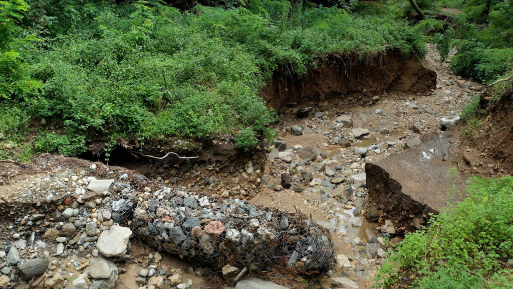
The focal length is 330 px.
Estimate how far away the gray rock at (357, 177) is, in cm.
611.7
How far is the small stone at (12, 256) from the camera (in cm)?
300.6
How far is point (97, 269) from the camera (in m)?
3.092
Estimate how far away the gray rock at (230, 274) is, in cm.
335.2
